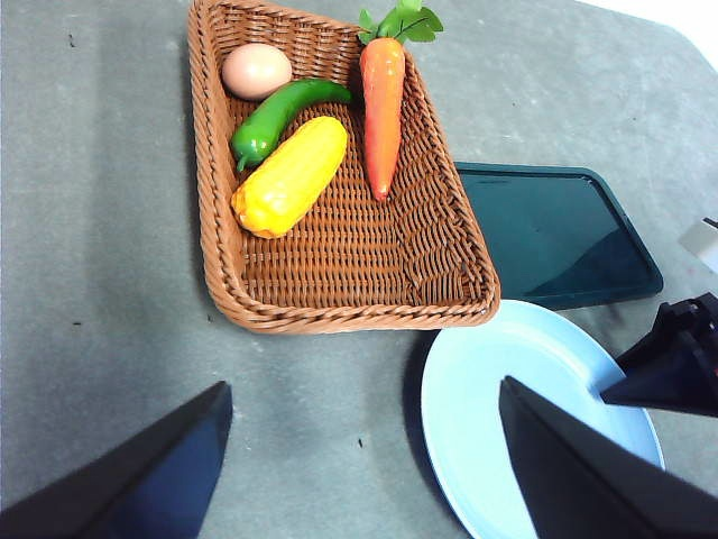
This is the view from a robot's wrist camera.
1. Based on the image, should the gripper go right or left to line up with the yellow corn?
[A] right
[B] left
B
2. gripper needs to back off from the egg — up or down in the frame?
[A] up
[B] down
B
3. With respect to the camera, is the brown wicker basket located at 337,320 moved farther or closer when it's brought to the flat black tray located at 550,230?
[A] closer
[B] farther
B
